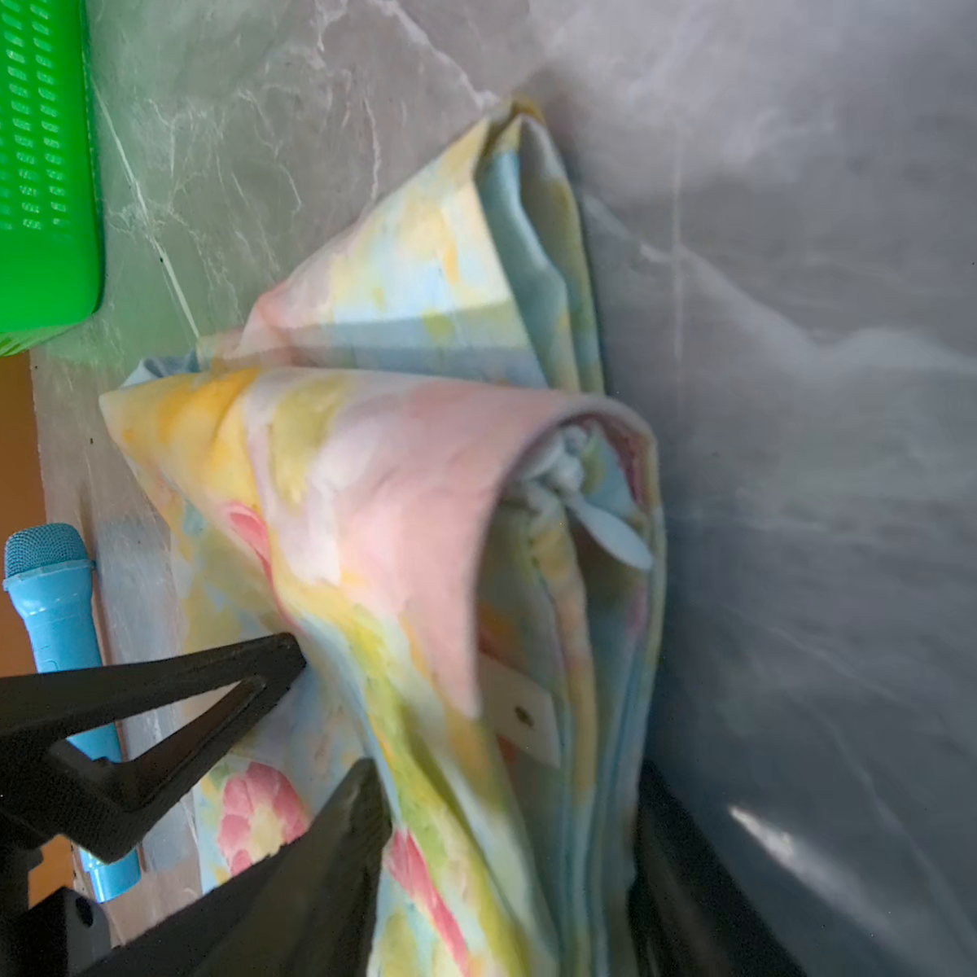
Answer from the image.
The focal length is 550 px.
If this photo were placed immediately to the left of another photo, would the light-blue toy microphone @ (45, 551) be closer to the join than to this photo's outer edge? no
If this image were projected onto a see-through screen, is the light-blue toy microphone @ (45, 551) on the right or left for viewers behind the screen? right
